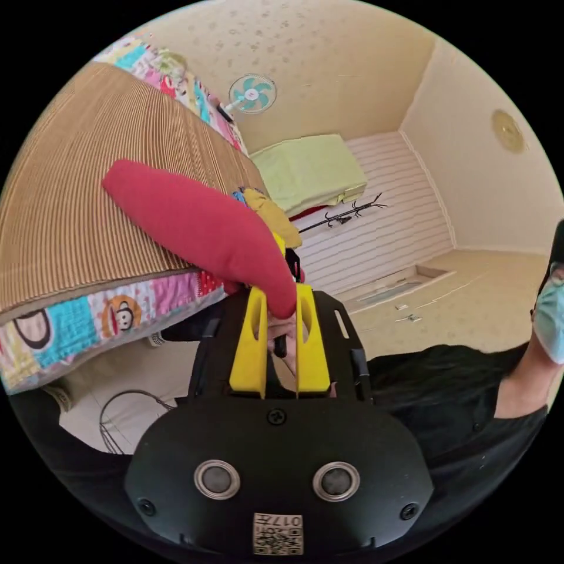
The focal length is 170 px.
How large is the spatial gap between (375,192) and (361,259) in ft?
3.594

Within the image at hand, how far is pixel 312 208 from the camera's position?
2.172 metres

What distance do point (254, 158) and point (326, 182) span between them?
40.03 inches

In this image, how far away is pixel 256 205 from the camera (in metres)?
0.689

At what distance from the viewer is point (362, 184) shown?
1.840 m

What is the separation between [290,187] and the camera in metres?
1.866

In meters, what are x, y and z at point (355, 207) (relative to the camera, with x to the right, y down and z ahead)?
(1.039, -1.181, 2.124)

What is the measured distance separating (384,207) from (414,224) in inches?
24.07

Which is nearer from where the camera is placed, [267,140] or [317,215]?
[267,140]

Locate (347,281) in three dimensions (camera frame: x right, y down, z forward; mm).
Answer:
(964, -99, 2407)

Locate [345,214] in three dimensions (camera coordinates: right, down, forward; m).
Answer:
(0.878, -1.042, 2.130)

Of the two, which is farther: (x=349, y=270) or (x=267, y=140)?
(x=349, y=270)

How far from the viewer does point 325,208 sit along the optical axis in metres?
2.186

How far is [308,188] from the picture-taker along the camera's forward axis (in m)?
1.863

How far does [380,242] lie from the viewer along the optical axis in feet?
7.237

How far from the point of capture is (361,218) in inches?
85.17

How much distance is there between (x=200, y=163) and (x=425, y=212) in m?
3.207

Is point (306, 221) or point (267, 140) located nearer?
point (267, 140)

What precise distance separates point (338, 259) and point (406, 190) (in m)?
1.752

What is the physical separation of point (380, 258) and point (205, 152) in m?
2.516

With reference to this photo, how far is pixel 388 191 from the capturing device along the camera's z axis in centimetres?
205.5
